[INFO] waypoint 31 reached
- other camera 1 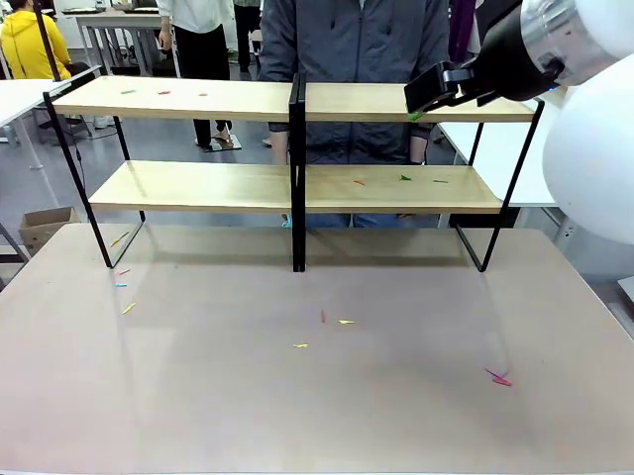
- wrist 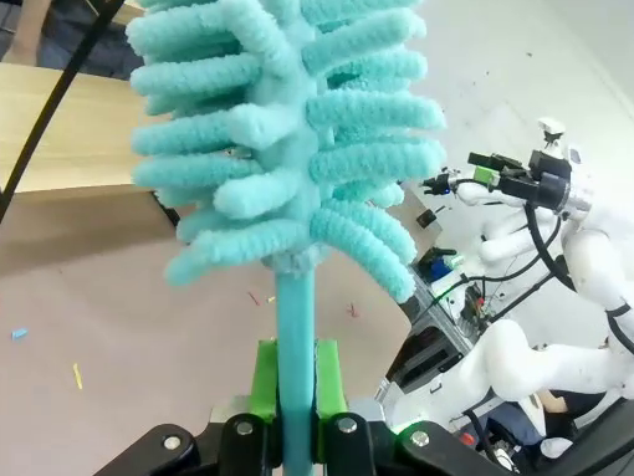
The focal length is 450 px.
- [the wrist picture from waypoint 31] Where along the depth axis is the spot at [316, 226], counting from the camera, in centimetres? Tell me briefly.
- About 9.9 cm from the camera.
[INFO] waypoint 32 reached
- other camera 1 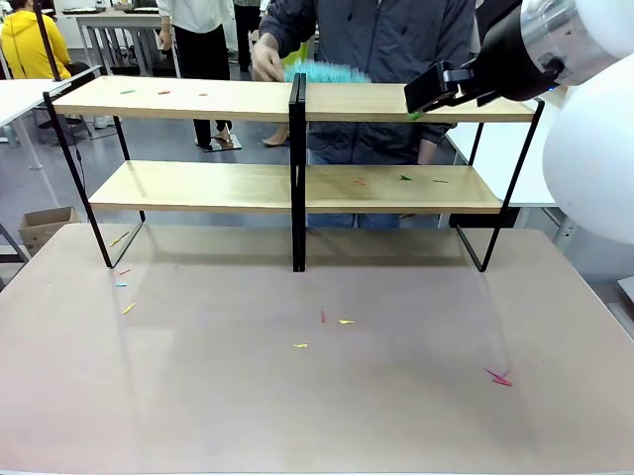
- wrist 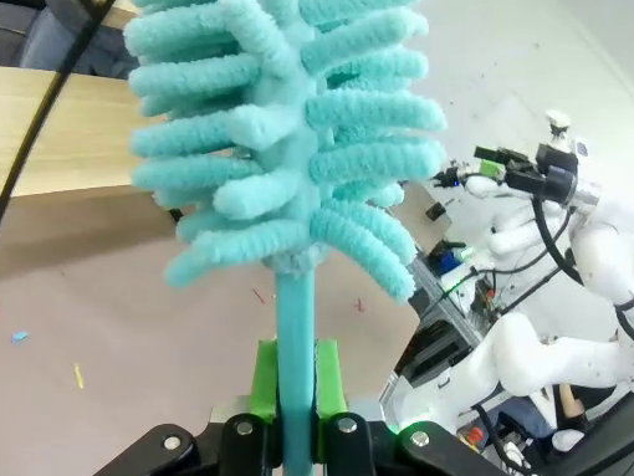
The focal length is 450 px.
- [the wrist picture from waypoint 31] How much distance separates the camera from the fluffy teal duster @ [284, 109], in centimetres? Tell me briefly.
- 8.8 cm from the camera.
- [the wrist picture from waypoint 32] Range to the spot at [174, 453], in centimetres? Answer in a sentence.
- Its depth is about 8.8 cm.
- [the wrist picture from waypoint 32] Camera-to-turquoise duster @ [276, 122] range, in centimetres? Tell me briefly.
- Around 8.6 cm.
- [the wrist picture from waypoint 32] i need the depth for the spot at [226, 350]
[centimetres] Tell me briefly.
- 62.2 cm or so.
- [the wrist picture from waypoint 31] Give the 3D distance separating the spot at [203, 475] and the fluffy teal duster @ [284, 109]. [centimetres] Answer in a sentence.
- I'd say 8.3 cm.
